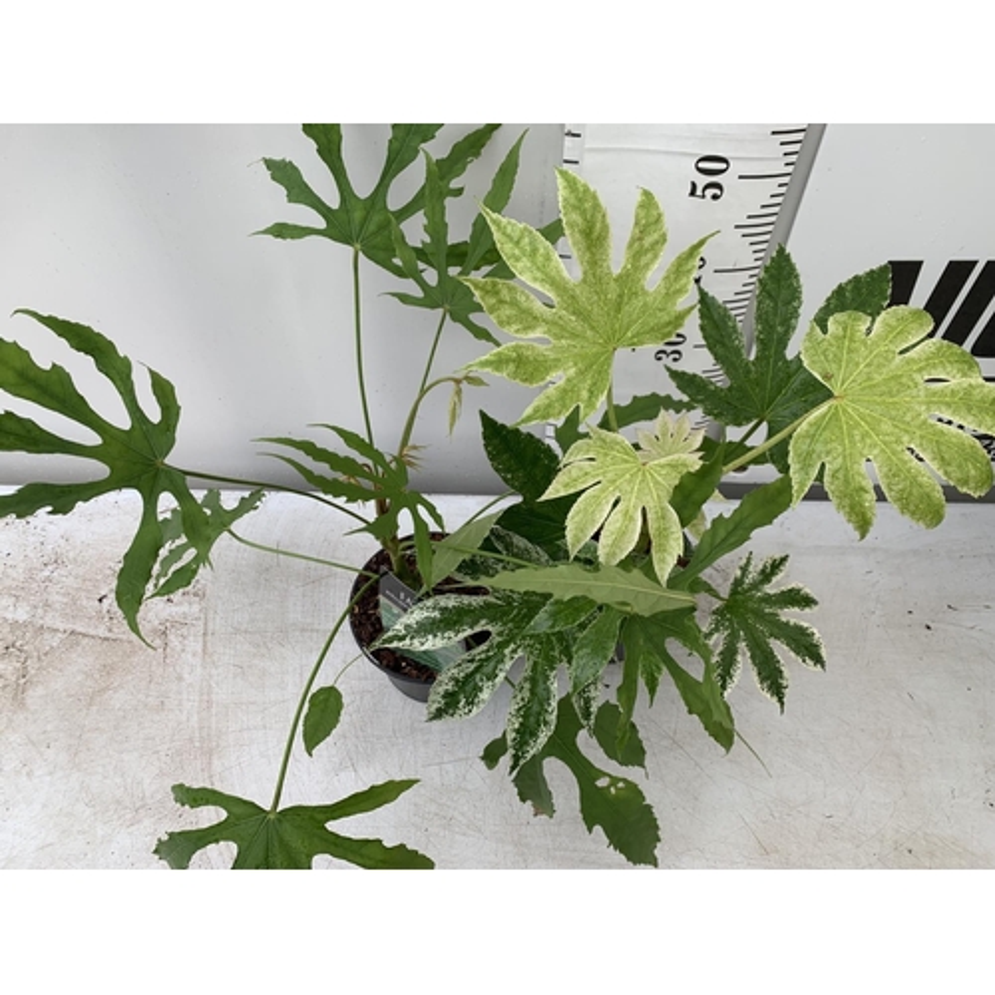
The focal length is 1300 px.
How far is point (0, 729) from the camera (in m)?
1.27
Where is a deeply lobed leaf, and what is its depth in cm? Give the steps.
Position in the image: (289, 832)
Edge pixels: (166, 834), (432, 862)
Span in pixels = √((432 − 166)² + (862 − 834)²) = 267 px
Real span ≈ 20.7 cm
Distance from the camera = focal length × real span ÷ span in pixels = 1300 × 20.7 ÷ 267 = 100.8 cm
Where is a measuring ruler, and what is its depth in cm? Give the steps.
Position in the image: (697, 207)
Edge pixels: (663, 391), (713, 126)
Span in pixels = √((713 − 663)² + (391 − 126)²) = 270 px
Real span ≈ 23.5 cm
Distance from the camera = focal length × real span ÷ span in pixels = 1300 × 23.5 ÷ 270 = 113.1 cm
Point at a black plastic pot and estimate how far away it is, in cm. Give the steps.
Position in the image: (397, 677)
Edge pixels: (359, 574), (414, 699)
Span in pixels = √((414 − 359)² + (699 − 574)²) = 137 px
Real span ≈ 12.8 cm
Distance from the camera = focal length × real span ÷ span in pixels = 1300 × 12.8 ÷ 137 = 121.5 cm
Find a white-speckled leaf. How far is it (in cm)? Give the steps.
Position in the image: (582, 301)
Edge pixels: (520, 422), (657, 203)
Span in pixels = √((657 − 520)² + (422 − 203)²) = 258 px
Real span ≈ 17.4 cm
Distance from the camera = focal length × real span ÷ span in pixels = 1300 × 17.4 ÷ 258 = 87.7 cm
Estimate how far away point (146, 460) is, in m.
1.00
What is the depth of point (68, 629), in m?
1.34
